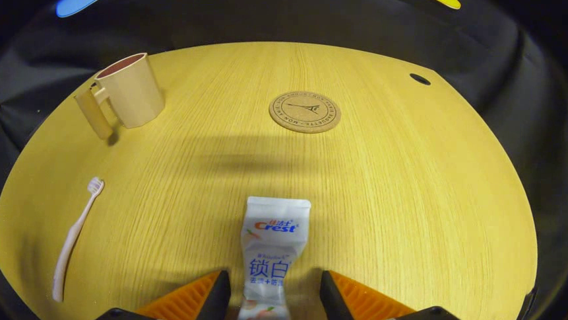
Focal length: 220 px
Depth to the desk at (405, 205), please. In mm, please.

184 mm

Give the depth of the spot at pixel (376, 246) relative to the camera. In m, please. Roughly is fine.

0.16 m

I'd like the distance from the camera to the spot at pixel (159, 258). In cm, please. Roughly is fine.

14 cm

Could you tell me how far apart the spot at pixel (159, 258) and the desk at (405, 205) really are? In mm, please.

236 mm

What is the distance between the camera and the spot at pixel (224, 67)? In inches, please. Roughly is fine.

15 in

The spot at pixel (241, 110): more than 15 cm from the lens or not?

yes

